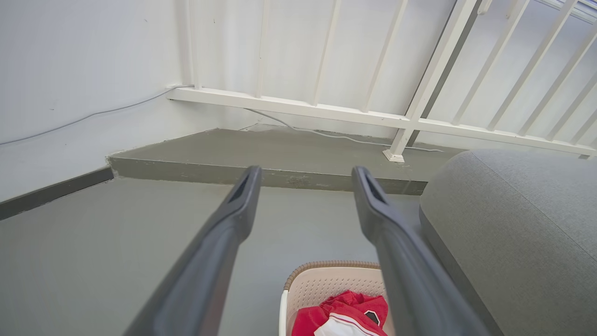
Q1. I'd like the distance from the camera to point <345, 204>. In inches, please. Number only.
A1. 31.0

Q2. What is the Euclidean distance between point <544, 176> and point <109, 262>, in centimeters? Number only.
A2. 97.7

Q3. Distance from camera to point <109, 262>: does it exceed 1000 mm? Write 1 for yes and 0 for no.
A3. 0

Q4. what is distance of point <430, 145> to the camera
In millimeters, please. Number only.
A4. 1146

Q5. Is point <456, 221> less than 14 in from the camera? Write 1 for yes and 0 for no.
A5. 0

